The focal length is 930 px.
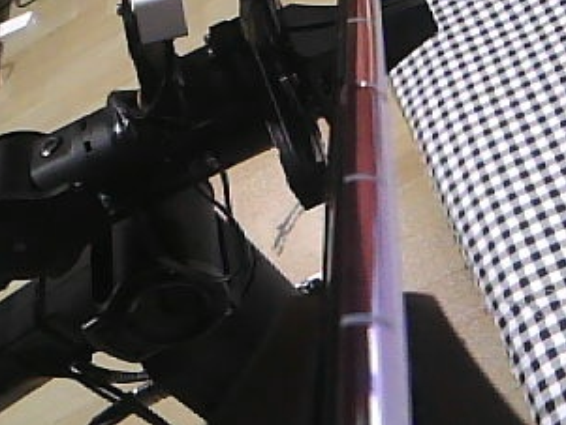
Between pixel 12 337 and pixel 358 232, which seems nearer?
pixel 358 232

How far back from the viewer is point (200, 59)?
0.453 metres

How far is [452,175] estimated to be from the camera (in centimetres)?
99.4

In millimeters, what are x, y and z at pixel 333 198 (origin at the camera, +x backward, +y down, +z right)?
(-133, -2, 8)

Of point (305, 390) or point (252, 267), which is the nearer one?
point (305, 390)

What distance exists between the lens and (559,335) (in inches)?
32.08

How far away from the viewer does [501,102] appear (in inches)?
39.98

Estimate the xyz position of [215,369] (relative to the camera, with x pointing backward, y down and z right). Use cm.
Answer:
(-54.1, 8.9, -3.7)

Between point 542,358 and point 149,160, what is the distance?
1.591 ft

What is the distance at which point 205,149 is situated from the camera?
458 mm

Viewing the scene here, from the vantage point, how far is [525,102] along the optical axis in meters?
0.996

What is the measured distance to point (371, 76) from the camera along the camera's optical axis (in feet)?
0.539

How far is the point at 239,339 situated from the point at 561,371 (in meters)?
0.378

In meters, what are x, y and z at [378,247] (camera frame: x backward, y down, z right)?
(-0.114, 0.004, 0.012)

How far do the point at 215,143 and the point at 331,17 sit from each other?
86 mm

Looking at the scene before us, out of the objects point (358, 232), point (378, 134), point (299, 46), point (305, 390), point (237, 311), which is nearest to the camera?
point (305, 390)

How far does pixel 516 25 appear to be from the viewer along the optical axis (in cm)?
108.0

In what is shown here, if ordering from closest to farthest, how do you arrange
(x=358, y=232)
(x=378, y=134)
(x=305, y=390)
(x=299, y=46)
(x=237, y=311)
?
1. (x=305, y=390)
2. (x=358, y=232)
3. (x=378, y=134)
4. (x=299, y=46)
5. (x=237, y=311)

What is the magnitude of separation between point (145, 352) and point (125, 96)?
0.462 ft

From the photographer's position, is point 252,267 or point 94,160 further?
point 252,267

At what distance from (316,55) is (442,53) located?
0.720m

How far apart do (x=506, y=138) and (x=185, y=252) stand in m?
0.579

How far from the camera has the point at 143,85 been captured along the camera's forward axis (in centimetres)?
44.8
